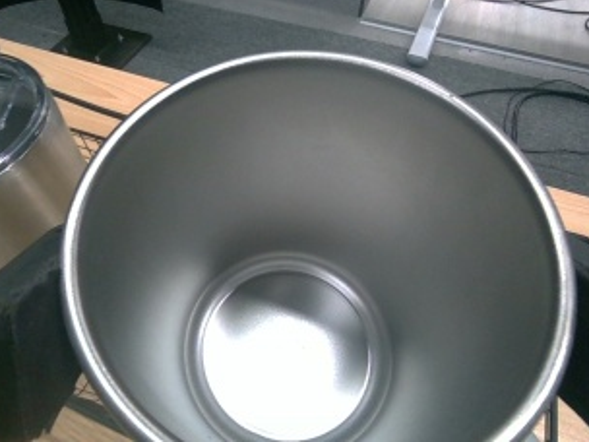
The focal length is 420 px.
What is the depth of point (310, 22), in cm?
161.1
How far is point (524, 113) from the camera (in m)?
1.362
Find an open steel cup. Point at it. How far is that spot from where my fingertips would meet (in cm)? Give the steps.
Where the fingertips would meet: at (296, 233), depth ~ 11.2 cm
Open steel cup: at (318, 258), depth ~ 11.4 cm
Forward = object depth - fingertip depth = 11.4 - 11.2 = 0.2 cm
Right of the fingertips ~ 0.6 cm
Down from the fingertips ~ 0.7 cm
Distance = sqrt(forward**2 + right**2 + down**2) = sqrt(0.2**2 + 0.6**2 + 0.7**2) = 0.9 cm
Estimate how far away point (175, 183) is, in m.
0.087
